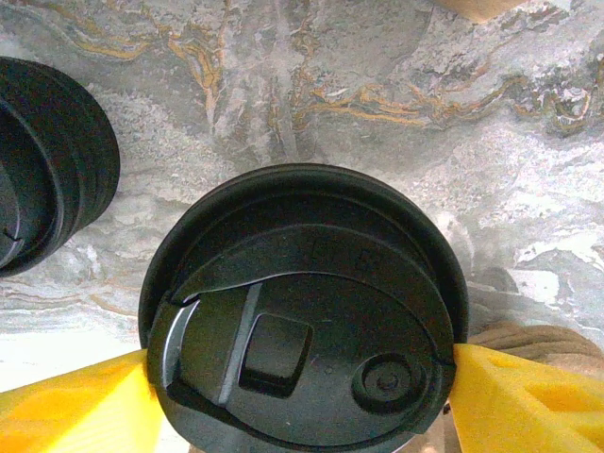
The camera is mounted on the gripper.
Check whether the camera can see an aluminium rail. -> no
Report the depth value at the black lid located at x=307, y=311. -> 8.4 cm
